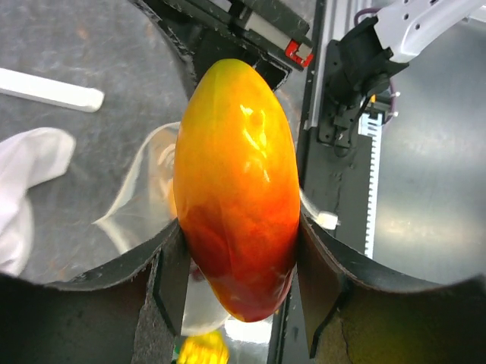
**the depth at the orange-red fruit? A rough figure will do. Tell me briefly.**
Somewhere near 101 millimetres.

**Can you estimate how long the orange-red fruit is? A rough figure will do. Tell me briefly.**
About 116 millimetres.

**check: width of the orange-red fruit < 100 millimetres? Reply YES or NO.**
YES.

